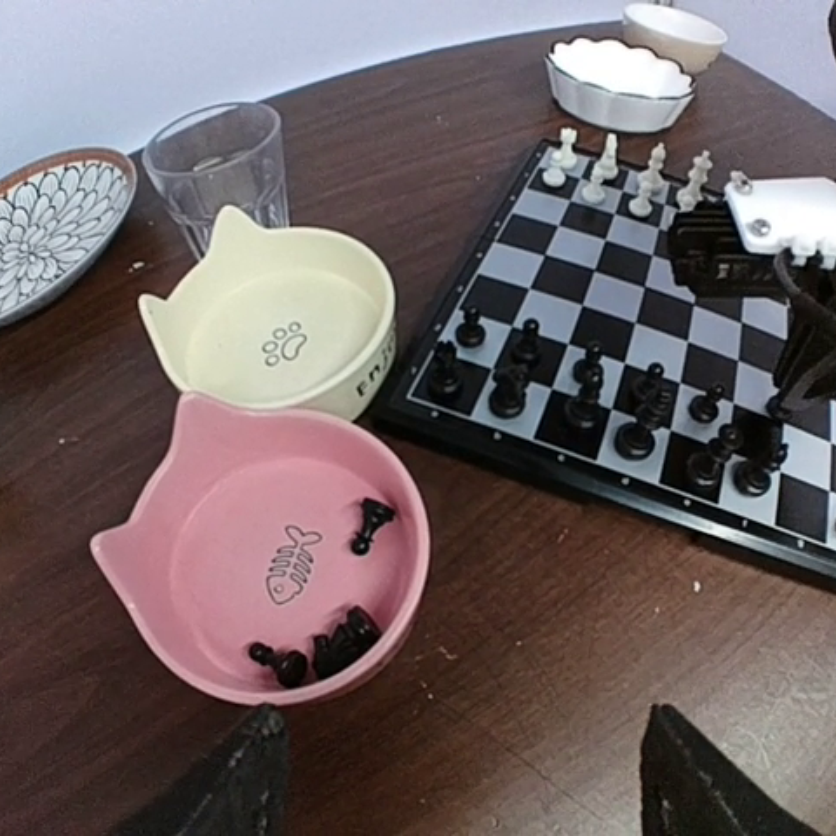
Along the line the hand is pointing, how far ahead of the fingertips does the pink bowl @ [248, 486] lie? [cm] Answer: 16.5 cm.
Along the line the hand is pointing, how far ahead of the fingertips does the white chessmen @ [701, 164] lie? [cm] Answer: 33.2 cm.
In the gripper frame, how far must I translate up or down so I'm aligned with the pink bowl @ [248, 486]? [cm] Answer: Go 4.4 cm down.
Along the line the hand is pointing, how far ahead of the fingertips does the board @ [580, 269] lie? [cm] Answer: 28.6 cm.
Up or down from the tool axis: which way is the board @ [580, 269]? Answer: It's up.
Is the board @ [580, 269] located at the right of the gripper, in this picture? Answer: Yes.
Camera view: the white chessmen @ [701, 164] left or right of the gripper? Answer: Hmm, right.
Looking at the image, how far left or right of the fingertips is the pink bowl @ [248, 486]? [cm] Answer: 10.3 cm left, roughly.
